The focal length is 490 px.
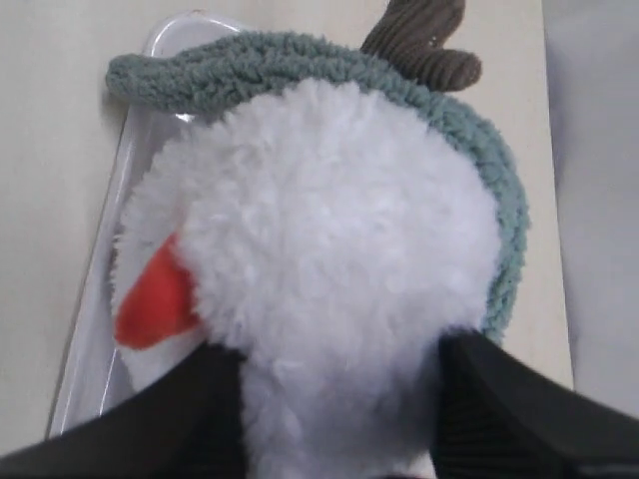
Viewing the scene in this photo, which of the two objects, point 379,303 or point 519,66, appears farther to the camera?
point 519,66

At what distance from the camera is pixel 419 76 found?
12.5 cm

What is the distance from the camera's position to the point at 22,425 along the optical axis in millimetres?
226

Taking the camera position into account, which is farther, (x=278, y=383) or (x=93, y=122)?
(x=93, y=122)

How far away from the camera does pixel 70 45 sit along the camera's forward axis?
0.789 ft

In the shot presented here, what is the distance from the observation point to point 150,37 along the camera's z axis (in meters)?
0.259

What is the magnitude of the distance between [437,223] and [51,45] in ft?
0.710

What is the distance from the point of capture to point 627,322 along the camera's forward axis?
14.84 inches

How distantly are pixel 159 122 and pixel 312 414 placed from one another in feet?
0.660

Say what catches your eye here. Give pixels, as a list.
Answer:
- scarf (299, 59)

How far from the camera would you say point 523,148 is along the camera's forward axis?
0.395 m

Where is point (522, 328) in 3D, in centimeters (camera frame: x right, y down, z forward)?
(16.1, 8.6, 39.2)

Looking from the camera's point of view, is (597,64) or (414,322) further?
(597,64)

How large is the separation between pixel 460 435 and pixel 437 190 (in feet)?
0.173

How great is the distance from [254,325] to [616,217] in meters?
0.370

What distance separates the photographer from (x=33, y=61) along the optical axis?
0.764 feet

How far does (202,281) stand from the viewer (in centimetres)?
10.1

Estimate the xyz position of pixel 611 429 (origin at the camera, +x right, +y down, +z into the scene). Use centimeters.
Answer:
(3.6, 2.5, 6.0)
